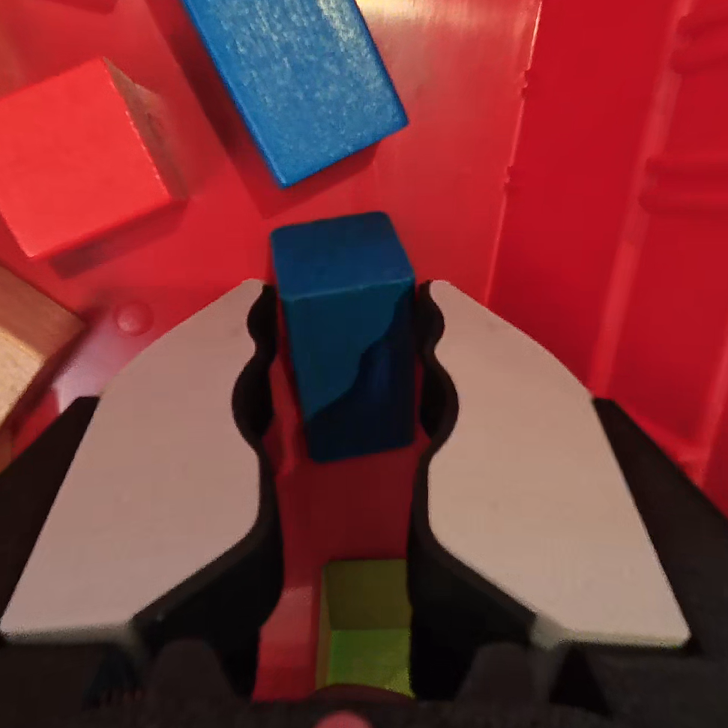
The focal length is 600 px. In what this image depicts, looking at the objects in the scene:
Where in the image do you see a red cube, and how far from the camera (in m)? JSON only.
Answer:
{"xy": [59, 153], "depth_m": 0.112}

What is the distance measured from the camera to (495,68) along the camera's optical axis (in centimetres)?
14.7

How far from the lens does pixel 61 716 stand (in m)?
0.056

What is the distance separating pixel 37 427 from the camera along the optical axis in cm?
15.6

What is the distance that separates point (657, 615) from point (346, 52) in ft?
0.347

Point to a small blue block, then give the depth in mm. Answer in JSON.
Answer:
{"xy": [344, 340], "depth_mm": 117}

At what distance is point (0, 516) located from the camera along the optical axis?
2.89 inches

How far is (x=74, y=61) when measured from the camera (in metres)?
0.132

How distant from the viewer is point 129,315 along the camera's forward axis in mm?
151

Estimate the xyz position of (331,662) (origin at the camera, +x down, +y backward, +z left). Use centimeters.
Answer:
(7.4, -15.6, 0.8)

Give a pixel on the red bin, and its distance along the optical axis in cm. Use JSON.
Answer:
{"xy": [722, 5], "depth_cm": 9.7}

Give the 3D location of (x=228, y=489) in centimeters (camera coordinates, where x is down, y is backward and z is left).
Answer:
(1.6, -7.8, 1.7)

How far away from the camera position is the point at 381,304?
11.5 centimetres

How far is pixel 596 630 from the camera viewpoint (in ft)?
0.210

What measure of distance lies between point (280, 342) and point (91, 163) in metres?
0.052
